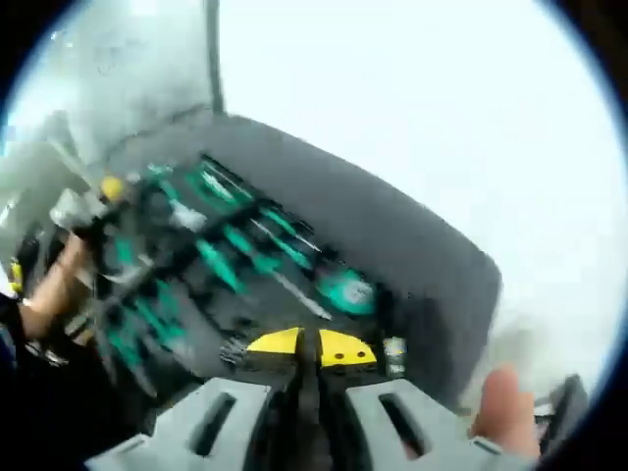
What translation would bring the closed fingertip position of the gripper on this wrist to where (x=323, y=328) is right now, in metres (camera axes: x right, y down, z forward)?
(0.001, 0.048, 0.086)

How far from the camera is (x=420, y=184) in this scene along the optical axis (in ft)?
1.342

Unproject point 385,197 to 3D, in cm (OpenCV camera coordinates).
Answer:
(14.6, -7.5, 39.3)

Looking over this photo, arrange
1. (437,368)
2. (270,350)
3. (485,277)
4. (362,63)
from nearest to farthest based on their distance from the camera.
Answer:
(270,350) → (437,368) → (485,277) → (362,63)

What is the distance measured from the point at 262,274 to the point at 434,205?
0.387 m

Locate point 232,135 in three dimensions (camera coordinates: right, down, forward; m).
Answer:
(-0.258, -0.321, 0.581)

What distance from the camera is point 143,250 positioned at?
0.857 feet

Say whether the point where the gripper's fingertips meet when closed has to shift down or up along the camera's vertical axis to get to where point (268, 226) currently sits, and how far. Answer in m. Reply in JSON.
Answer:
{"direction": "up", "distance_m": 0.069}

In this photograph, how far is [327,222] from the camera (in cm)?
33.0

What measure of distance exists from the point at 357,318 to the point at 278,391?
184 millimetres

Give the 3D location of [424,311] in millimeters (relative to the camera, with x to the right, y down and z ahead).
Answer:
(158, 107, 247)

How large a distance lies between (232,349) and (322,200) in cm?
27.9

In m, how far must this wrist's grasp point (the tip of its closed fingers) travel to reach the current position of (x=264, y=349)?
0.057

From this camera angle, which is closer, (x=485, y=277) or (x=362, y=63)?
(x=485, y=277)

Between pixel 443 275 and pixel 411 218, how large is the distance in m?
0.124

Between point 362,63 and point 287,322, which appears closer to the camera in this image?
point 287,322

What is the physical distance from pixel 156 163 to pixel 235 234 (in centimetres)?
48.0

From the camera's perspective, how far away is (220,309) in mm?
221

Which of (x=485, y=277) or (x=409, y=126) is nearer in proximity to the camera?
(x=485, y=277)

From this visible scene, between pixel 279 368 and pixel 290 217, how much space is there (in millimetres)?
269

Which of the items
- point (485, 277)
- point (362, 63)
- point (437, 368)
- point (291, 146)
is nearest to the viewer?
point (437, 368)

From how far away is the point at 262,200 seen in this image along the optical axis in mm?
345

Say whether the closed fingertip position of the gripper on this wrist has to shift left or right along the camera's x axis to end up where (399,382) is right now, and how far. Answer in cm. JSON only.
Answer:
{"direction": "right", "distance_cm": 2.1}

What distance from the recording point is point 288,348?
81mm

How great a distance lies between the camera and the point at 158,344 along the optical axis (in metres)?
0.180

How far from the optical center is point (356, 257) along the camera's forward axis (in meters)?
0.287

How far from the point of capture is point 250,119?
0.688 m
